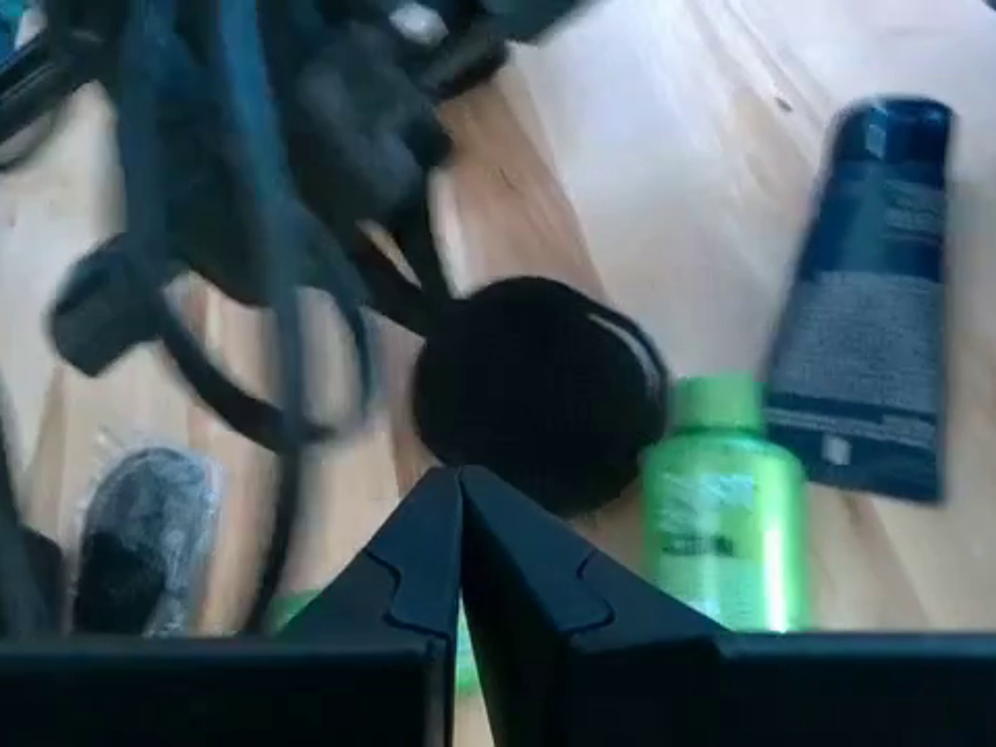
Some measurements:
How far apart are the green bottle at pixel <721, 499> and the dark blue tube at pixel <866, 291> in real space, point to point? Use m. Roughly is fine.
0.07 m
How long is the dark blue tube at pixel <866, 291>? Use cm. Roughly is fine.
11 cm
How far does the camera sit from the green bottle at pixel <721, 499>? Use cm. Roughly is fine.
16 cm
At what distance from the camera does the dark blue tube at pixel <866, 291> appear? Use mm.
174 mm
